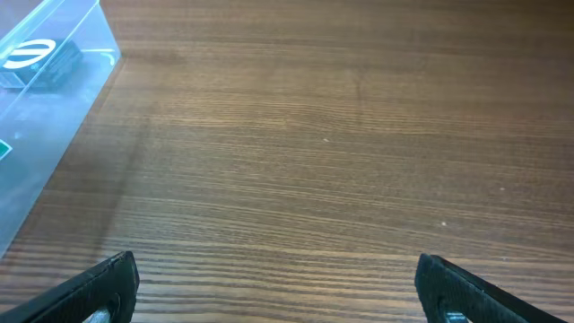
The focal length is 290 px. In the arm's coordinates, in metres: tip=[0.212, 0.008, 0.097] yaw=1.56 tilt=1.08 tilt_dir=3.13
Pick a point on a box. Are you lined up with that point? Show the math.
Box: pixel (60, 54)
Where the gripper would land if it went straight down: (282, 322)
Error right in the picture ≈ -0.200 m
Error up in the picture ≈ 0.198 m
Picture right, in the arm's axes = (cos(yaw), sin(yaw)) = (cos(1.56), sin(1.56)) = (0.011, 1.000)
Picture up, in the arm's axes = (-sin(yaw), cos(yaw)) = (-1.000, 0.011)
Move = error right * picture right + error up * picture up = -0.200 * (0.011, 1.000) + 0.198 * (-1.000, 0.011) = (-0.200, -0.198) m
Target = tip + move = (0.212, 0.008) + (-0.200, -0.198) = (0.012, -0.190) m
Length of the move = sqrt((-0.200)^2 + (-0.198)^2) = 0.281 m
Lined up (within 0.02 m)? 0.281 >= 0.02, so no
